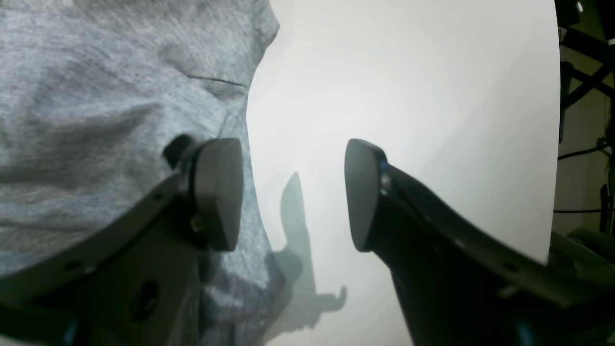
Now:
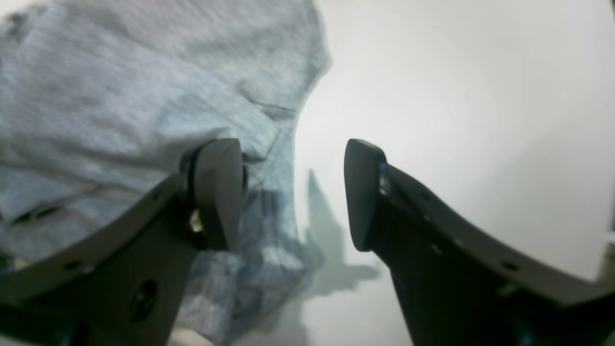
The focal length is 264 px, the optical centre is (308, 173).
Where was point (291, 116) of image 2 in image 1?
[239, 93]
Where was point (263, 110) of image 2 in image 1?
[203, 86]
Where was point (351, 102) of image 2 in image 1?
[307, 73]
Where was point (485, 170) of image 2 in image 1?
[445, 135]
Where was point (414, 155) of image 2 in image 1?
[381, 128]
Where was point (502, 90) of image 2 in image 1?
[448, 53]
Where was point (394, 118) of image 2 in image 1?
[355, 89]
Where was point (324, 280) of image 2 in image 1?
[309, 291]
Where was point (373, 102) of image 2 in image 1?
[330, 72]
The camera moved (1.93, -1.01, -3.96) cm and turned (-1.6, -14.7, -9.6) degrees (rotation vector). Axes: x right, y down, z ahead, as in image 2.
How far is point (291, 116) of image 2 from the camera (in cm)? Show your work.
Same point in image 1: (239, 93)
Lens distortion: small
Corrected for the turn = (239, 93) rotated by (1.6, 14.7, 9.6) degrees = (322, 82)
Parallax in y = 82 − 116 = -34 px
Pixels from centre = 82 − 173 = -91 px
Depth = (focal length × move down − pixels from centre × move ahead) ÷ parallax = (264 × (-1.01) − (-91) × (-3.96)) ÷ (-34) = (-266.64 − 360.36) ÷ (-34) = -627 ÷ (-34) = 18.4 cm
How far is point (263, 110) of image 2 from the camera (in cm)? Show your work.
Same point in image 1: (203, 86)
Lens distortion: small
Corrected for the turn = (203, 86) rotated by (1.6, 14.7, 9.6) degrees = (290, 73)
Parallax in y = 73 − 110 = -37 px
Pixels from centre = 73 − 173 = -100 px
Depth = (focal length × move down − pixels from centre × move ahead) ÷ parallax = (264 × (-1.01) − (-100) × (-3.96)) ÷ (-37) = (-266.64 − 396) ÷ (-37) = -662.64 ÷ (-37) = 17.9 cm
